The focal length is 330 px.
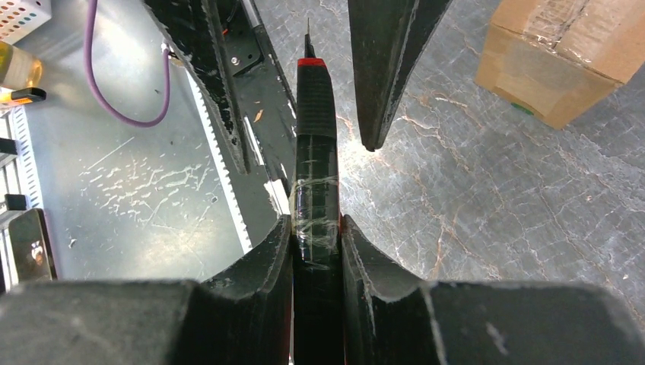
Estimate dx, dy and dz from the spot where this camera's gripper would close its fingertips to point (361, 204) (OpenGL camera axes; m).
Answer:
(0.048, -0.006, -0.223)

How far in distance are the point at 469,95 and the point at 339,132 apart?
0.146m

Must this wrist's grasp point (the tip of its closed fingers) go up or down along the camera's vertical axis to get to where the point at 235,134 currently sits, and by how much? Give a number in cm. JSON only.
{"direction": "up", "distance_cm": 3.4}

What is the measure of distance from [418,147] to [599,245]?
186mm

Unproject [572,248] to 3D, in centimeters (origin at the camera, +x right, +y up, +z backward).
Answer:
(23.3, -6.0, -30.2)

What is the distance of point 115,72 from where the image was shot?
1.707 feet

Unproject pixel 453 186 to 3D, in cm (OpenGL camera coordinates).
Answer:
(13.8, -0.3, -34.2)

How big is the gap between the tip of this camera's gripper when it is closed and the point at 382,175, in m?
0.231

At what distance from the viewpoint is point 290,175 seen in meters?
0.404

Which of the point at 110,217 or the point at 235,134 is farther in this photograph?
the point at 110,217

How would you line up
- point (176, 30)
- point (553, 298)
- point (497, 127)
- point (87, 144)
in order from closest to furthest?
point (553, 298) < point (176, 30) < point (497, 127) < point (87, 144)

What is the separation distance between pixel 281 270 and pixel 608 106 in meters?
0.363

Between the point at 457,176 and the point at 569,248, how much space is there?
11.8cm

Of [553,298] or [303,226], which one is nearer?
[553,298]

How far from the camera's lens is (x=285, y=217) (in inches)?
5.37

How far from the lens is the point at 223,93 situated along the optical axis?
10.3 cm

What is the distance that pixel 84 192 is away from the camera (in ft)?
1.700

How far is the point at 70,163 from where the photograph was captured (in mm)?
536

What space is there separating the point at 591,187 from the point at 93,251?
25.12 inches

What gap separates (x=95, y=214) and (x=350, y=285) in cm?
54.6

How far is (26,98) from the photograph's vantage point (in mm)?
561

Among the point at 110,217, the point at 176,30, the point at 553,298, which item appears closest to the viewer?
the point at 553,298

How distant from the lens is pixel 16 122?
593 mm

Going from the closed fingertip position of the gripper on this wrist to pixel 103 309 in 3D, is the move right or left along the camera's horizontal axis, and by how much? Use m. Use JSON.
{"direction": "left", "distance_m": 0.020}

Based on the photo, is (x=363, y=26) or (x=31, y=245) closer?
(x=363, y=26)

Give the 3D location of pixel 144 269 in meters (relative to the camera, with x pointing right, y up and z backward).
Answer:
(-0.249, -0.122, -0.463)

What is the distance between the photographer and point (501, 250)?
0.321m
